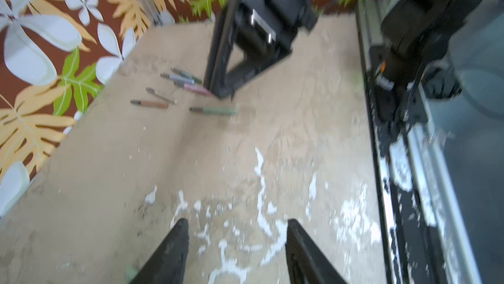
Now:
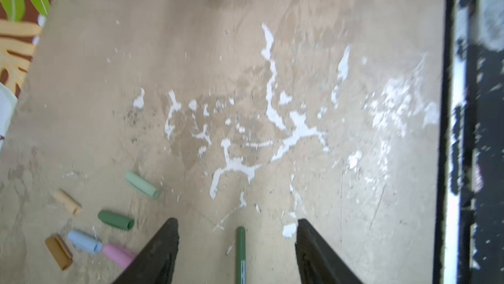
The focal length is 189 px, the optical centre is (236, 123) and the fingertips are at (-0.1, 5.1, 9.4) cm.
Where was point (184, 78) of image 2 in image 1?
[193, 181]
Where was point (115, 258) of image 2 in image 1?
out of view
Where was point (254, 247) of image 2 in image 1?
out of view
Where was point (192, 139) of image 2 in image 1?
[194, 237]
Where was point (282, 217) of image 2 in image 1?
out of view
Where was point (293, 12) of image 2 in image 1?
[277, 143]
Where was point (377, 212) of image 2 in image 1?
out of view
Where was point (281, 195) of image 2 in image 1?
out of view
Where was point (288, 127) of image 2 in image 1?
[274, 234]
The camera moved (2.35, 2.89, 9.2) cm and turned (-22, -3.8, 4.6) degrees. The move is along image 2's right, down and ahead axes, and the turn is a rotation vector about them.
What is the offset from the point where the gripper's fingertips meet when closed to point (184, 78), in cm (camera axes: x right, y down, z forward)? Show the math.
In image 1: (193, 181)
Lens distortion: small, but non-square pixels can throw off triangulation
Depth ≈ 28.4 cm
Right of the camera ≈ -7.8 cm
Down from the camera ≈ -6.4 cm
From the fingertips = (right, down, depth) − fingertips = (-7.8, -6.4, 28.4) − (-0.1, 5.1, 9.4) = (-7.7, -11.5, 19.0) cm
Between the fingers? no
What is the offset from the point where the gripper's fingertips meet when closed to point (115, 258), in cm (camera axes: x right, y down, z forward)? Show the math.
In image 1: out of view, so can't triangulate
Depth ≈ 24.6 cm
Right of the camera ≈ -15.8 cm
Down from the camera ≈ 16.4 cm
From the fingertips = (right, down, depth) − fingertips = (-15.8, 16.4, 24.6) − (-0.1, 5.1, 9.4) = (-15.7, 11.3, 15.2) cm
Between the fingers? no
